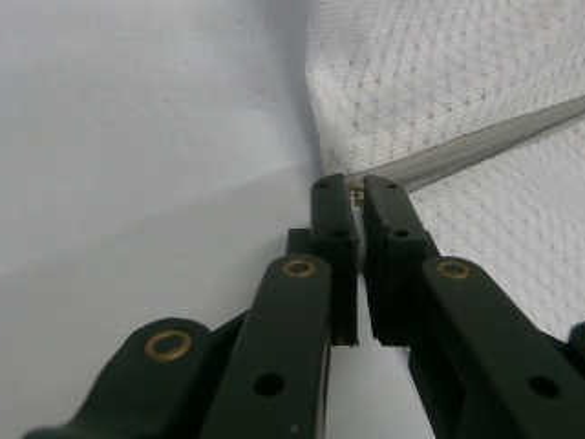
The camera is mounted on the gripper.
Question: What is the distance between the camera and the zipper strip at x=523, y=125, in m?
Answer: Roughly 0.162 m from the viewpoint.

Question: depth of pixel x=494, y=260
Answer in m.
Answer: Somewhere near 0.132 m.

Question: Depth estimate for pixel x=0, y=256, please. Answer in m.
Answer: The camera is 0.099 m from pixel x=0, y=256.

Question: What's the camera's distance to pixel x=6, y=70, in m?
Answer: 0.108 m from the camera.

Question: Depth to pixel x=415, y=48, please. Answer in m.
Answer: Roughly 0.147 m.

Question: the depth at pixel x=298, y=182, in m?
Answer: Estimated at 0.131 m.

Question: Report the depth value at pixel x=574, y=169. Answer in m.
Answer: About 0.162 m.

